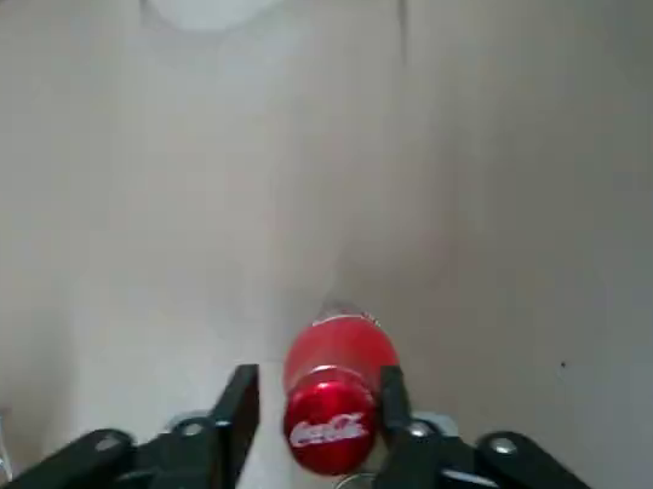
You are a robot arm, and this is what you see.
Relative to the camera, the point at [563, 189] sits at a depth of 31.6 cm.
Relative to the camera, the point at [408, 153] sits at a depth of 32.3 cm.
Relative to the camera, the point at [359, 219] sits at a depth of 32.1 cm.
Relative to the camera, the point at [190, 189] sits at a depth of 32.8 cm.
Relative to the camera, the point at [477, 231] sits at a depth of 31.6 cm.
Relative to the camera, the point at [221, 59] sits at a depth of 33.6 cm.
